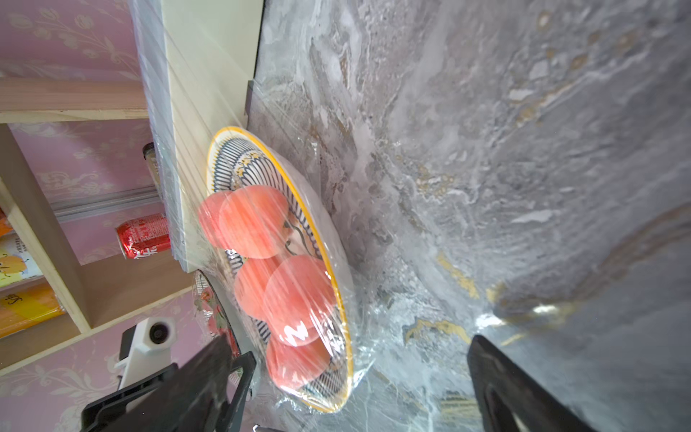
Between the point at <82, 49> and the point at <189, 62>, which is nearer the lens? The point at <189, 62>.
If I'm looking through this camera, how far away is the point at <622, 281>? About 73 millimetres.
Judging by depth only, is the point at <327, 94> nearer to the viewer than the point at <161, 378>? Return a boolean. True
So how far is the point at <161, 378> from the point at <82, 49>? About 581 millimetres.
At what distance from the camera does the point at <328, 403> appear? About 152 millimetres.
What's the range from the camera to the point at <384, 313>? About 153 millimetres.
